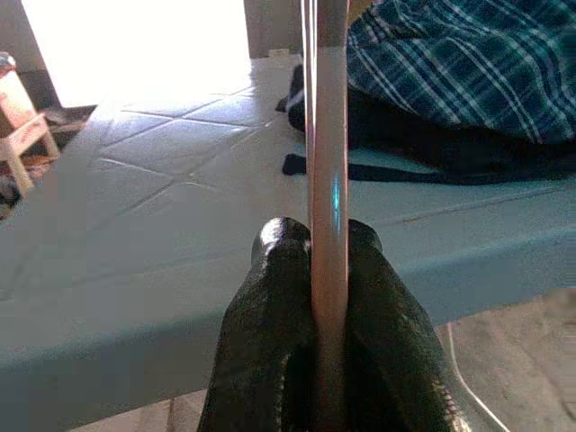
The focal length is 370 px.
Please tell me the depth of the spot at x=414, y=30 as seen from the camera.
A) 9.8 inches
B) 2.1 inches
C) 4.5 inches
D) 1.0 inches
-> A
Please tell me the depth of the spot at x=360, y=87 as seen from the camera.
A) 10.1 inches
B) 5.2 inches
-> A
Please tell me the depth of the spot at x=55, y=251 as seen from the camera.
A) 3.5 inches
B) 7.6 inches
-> B
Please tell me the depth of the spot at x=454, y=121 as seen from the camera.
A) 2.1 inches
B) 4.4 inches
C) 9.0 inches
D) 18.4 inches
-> C
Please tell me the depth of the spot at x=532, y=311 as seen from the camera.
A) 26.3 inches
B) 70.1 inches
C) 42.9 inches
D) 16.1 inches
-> C
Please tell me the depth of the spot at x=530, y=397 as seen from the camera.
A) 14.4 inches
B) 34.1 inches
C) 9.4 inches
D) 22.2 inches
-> B
